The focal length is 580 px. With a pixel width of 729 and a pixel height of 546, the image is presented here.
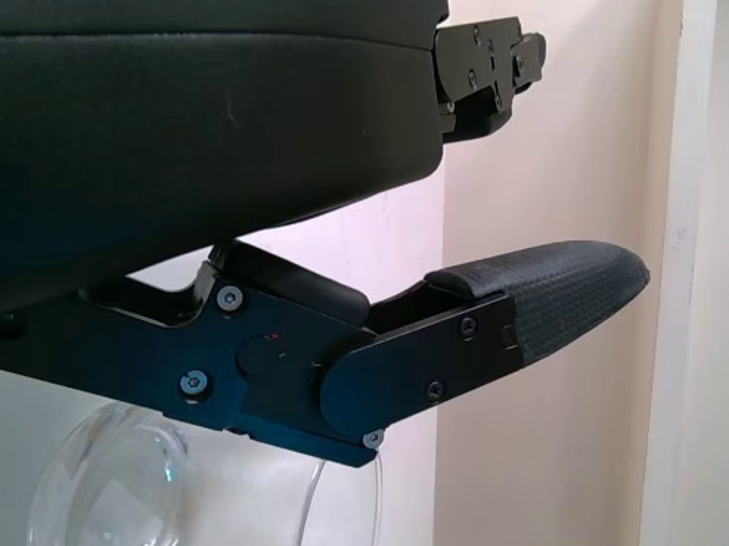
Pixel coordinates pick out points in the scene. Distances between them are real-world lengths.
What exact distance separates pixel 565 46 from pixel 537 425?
0.797 feet

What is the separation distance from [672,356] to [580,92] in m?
0.17

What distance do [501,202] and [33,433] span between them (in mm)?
313

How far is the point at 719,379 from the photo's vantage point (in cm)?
37.1

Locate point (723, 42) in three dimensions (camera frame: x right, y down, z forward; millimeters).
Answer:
(223, -143, 350)

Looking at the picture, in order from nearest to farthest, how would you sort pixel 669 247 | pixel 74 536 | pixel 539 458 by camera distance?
1. pixel 74 536
2. pixel 669 247
3. pixel 539 458

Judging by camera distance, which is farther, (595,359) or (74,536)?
(595,359)

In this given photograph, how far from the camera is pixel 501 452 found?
1.290ft

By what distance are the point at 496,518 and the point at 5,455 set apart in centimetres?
35.6

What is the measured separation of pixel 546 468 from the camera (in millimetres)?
381

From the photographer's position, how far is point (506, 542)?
400 millimetres

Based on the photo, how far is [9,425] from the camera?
119 mm

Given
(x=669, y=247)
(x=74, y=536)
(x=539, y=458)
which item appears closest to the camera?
(x=74, y=536)

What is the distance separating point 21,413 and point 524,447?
33.2cm

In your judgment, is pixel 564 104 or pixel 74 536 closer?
pixel 74 536

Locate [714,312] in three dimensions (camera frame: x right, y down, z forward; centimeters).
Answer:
(23.0, 2.6, 36.8)

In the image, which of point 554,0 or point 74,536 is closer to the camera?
point 74,536

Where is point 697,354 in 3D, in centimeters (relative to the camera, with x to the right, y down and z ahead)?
(22.2, 5.5, 37.4)

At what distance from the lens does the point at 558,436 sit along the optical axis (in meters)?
0.37

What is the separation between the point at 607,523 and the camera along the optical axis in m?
0.37

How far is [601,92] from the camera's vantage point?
1.128ft

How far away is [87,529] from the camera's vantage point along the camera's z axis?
5.14 inches

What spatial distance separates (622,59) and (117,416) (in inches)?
12.90
